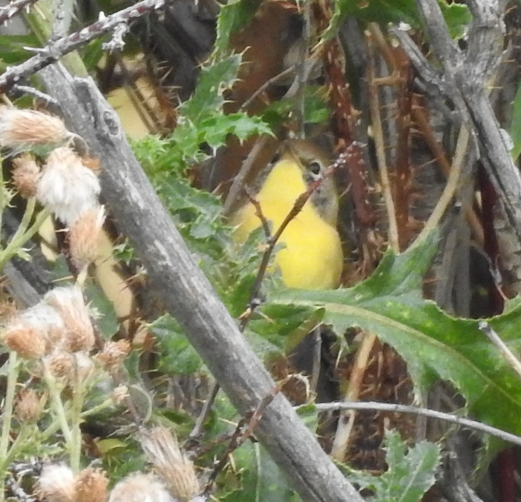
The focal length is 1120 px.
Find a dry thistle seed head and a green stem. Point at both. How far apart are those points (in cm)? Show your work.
Dry thistle seed head: pixel (67, 186), depth ≈ 38.7 cm
Green stem: pixel (76, 424), depth ≈ 38.8 cm
Offset in the image plane ≈ 8.2 cm
Depth offset = 38.8 - 38.7 = 0.1 cm
Total distance = √(offset in the image plane² + depth offset²) = √(8.2² + 0.1²) = 8.2 cm
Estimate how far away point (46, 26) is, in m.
0.461
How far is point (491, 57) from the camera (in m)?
0.516
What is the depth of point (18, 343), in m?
0.372
